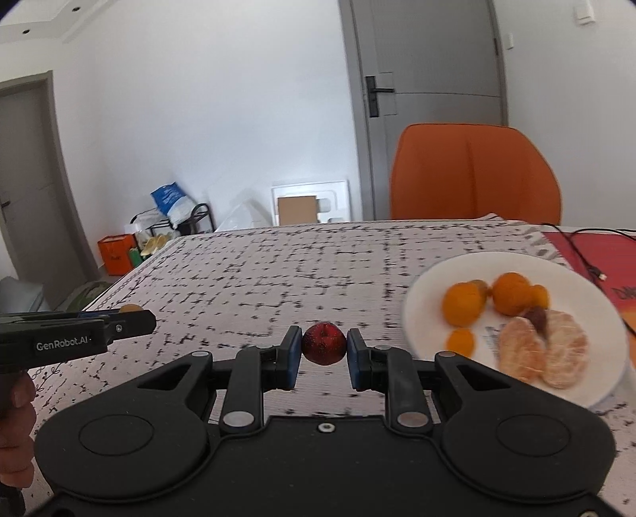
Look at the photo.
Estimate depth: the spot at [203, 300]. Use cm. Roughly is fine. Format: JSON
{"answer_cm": 34}
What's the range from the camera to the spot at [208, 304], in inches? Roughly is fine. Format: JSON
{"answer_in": 13}
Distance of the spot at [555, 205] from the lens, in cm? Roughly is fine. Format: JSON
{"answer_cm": 58}
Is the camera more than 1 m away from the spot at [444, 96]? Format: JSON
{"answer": true}
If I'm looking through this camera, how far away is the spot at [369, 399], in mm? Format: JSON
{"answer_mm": 198}
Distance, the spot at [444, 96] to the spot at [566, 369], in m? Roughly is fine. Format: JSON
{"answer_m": 1.61}
